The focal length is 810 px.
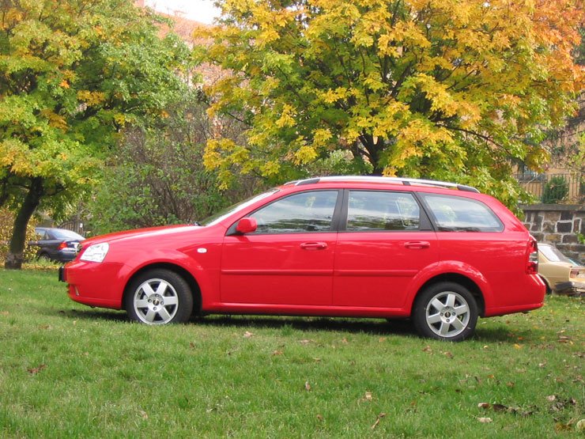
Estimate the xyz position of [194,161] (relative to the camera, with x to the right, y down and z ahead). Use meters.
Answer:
(-1.96, -1.15, 16.11)

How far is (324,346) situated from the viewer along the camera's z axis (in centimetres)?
725

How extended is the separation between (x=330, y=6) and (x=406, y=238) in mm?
6121

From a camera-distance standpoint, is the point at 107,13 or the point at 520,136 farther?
the point at 107,13

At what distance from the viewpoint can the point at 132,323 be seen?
25.9ft

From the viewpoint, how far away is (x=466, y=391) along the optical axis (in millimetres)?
5578

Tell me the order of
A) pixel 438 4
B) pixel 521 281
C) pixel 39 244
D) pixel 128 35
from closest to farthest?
pixel 521 281
pixel 438 4
pixel 128 35
pixel 39 244

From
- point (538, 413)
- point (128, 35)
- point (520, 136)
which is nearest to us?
point (538, 413)

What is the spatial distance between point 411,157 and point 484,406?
8318 millimetres

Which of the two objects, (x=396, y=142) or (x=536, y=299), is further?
(x=396, y=142)

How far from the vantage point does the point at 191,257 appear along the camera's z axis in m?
8.27

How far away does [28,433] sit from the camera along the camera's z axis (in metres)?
4.28

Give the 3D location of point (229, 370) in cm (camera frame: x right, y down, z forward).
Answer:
(-46, 109, 586)

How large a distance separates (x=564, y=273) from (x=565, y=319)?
5966 millimetres

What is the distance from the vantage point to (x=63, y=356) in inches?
239

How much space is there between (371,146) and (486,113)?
2.21 m

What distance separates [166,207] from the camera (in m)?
16.1

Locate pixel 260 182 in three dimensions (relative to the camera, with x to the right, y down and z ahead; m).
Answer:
(-0.64, -0.74, 16.16)

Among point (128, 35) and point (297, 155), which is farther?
point (128, 35)

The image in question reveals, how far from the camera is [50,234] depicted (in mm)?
28219

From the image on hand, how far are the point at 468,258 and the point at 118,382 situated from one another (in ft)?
13.9

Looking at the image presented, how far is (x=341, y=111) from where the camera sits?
14.2 meters

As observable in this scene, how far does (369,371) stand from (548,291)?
12.4m
